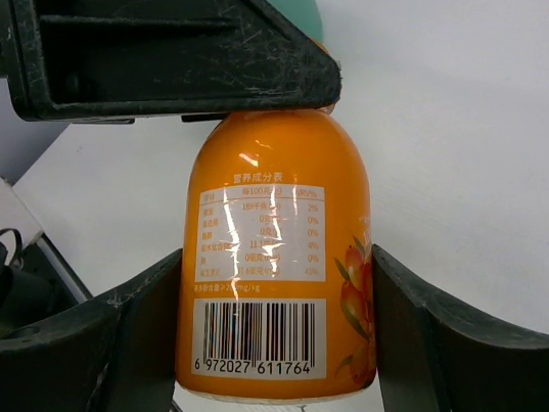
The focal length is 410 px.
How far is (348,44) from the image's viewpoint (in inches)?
18.67

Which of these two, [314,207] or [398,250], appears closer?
[314,207]

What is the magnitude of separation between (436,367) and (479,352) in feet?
0.064

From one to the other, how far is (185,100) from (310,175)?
0.132 feet

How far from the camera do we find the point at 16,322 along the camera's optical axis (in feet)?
1.396

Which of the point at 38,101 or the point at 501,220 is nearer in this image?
the point at 38,101

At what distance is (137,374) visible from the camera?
96 millimetres

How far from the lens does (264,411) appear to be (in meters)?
0.320

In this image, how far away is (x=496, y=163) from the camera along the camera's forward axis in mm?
333

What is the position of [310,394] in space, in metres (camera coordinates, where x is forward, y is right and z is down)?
(0.095, 0.009, 0.045)

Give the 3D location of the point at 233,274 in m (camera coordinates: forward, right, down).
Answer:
(0.104, -0.010, 0.018)

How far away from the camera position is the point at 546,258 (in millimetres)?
284

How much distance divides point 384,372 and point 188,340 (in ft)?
0.183

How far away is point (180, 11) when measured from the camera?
0.366 feet

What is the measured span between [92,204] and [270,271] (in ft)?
1.609

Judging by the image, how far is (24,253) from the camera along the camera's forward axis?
52.9cm

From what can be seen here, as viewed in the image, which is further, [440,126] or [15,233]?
[15,233]

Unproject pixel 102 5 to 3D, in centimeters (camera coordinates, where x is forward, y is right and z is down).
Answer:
(10.9, -4.6, -5.3)

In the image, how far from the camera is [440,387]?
70 millimetres

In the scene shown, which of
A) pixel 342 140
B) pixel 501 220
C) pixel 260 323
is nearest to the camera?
pixel 260 323

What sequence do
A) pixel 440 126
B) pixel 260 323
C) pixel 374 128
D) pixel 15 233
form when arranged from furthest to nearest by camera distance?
pixel 15 233 → pixel 374 128 → pixel 440 126 → pixel 260 323

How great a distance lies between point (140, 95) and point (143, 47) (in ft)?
0.044

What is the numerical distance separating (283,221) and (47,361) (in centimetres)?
6.0
